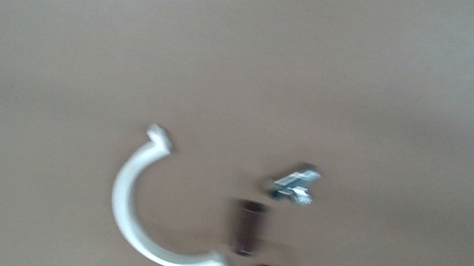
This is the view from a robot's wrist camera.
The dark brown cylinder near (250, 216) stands 27 millimeters high.
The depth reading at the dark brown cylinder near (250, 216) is 482 millimeters.
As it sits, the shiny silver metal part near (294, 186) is 17 millimeters tall.
